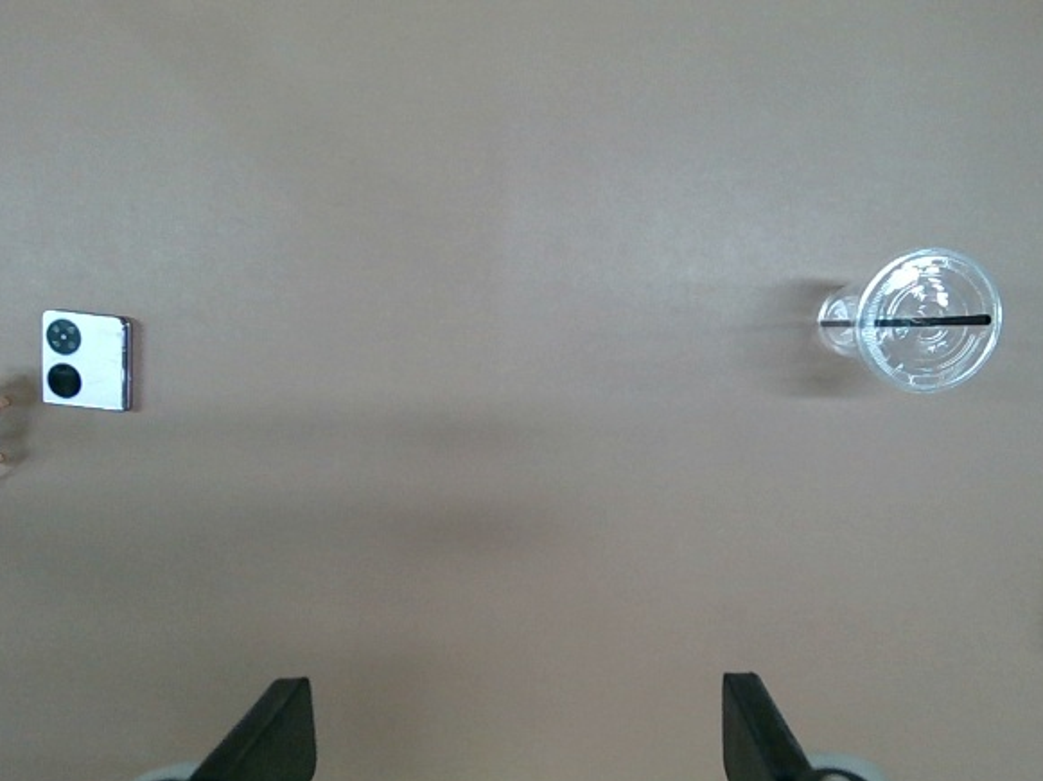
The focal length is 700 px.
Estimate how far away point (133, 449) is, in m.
0.65
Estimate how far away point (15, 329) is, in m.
0.64
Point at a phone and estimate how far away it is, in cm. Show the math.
Position in the image: (87, 349)
Edge pixels: (87, 313), (87, 406)
Size in pixels = 406 - 313 = 93 px
True size ~ 8.5 cm
Depth = focal length * true size / size in pixels = 700 * 8.5 / 93 = 64.0 cm
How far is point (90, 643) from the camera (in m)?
0.68
